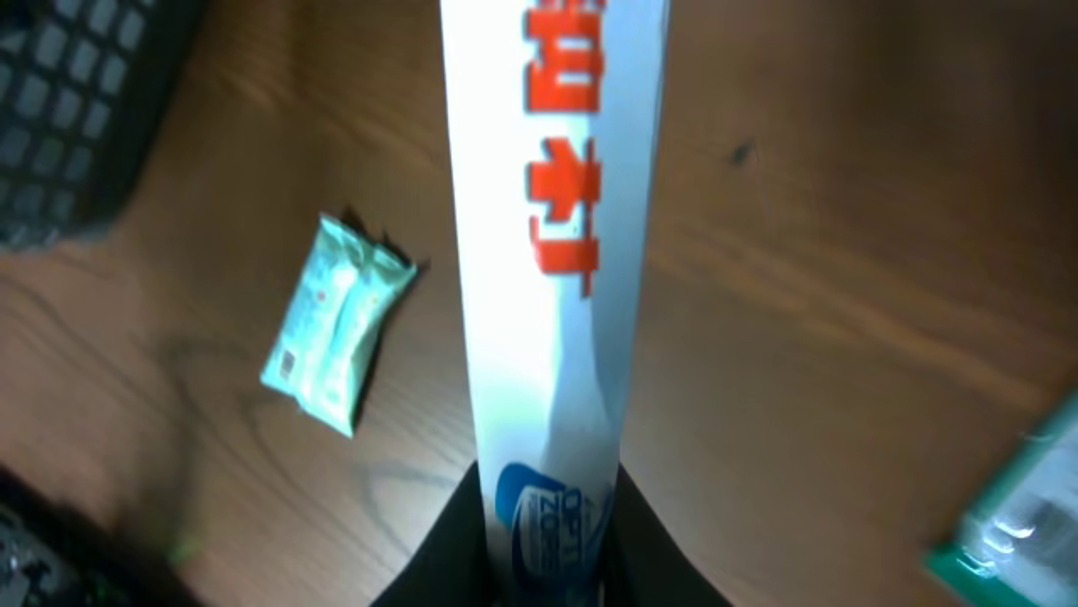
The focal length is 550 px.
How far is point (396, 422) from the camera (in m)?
0.387
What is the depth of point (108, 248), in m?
0.466
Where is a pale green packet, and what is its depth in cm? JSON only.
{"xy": [357, 277], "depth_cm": 37.2}
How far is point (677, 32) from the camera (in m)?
0.353
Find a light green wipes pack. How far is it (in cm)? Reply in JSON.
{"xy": [1008, 562], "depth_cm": 27.7}
